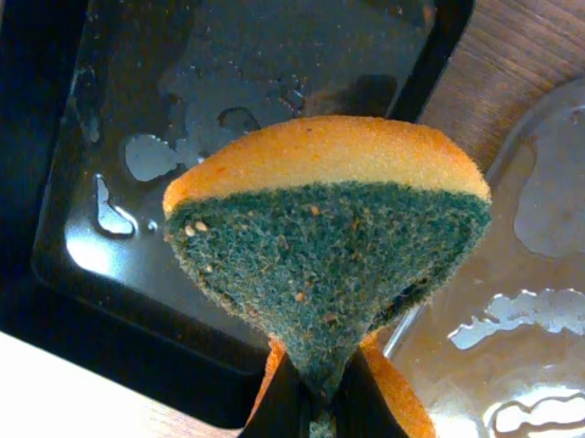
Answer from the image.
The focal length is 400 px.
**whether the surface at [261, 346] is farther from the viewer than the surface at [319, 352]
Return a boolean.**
True

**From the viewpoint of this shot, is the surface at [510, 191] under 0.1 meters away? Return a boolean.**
False

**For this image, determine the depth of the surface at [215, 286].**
0.078 meters

